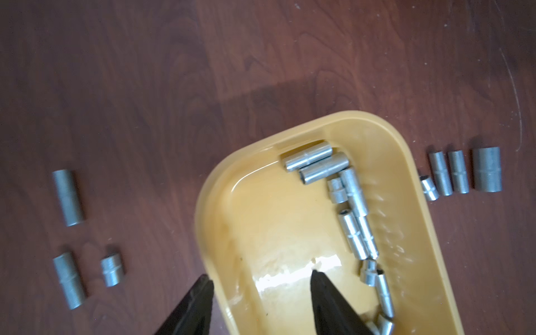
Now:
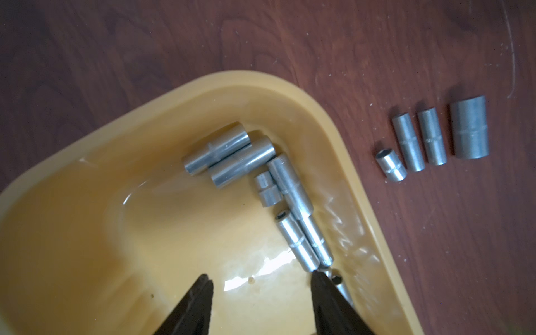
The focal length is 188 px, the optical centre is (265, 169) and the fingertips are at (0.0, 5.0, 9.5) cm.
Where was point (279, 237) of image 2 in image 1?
[338, 229]
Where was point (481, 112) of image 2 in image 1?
[496, 158]
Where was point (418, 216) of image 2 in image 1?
[443, 232]
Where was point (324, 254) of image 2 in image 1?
[372, 248]
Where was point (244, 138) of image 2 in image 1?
[328, 151]
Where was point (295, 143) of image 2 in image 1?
[363, 160]
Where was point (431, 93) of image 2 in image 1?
[458, 140]
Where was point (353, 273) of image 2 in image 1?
[394, 266]
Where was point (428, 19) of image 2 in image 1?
[459, 88]
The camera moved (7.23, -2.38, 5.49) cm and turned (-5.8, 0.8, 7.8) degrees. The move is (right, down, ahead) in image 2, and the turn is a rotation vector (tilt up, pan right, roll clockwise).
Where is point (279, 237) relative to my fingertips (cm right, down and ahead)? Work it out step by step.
Same point in image 1: (338, 229)
Lens distortion: small
With the camera's turn undone = (338, 229) rotated by (5.8, -0.8, -7.8) degrees = (339, 199)
Disparity in x = 339 − 279 = 60 px
Pixels from centre = 339 − 265 = 74 px
Depth = (focal length × move right − pixels from centre × move ahead) ÷ disparity = (188 × 7.23 − 74 × 5.49) ÷ 60 = (1359.24 − 406.26) ÷ 60 = 952.98 ÷ 60 = 15.9 cm
Right of the camera ≈ 1.2 cm
Down from the camera ≈ 5.4 cm
Offset = (right, down, depth) − fingertips = (1.2, 5.4, 15.9) − (0.0, 5.0, 9.5) = (1.2, 0.4, 6.4) cm
Would the fingertips close on that exact spot? no
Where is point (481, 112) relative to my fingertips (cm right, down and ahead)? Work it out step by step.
Same point in image 1: (496, 158)
Lens distortion: small
With the camera's turn undone = (496, 158) rotated by (5.8, -0.8, -7.8) degrees = (489, 108)
Disparity in x = 489 − 481 = 8 px, too small to triangulate
Estimated depth ≈ 15.1 cm
Right of the camera ≈ 17.4 cm
Down from the camera ≈ -4.3 cm
Offset = (right, down, depth) − fingertips = (17.4, -4.3, 15.1) − (0.0, 5.0, 9.5) = (17.4, -9.3, 5.6) cm
Would the fingertips close on that exact spot? no
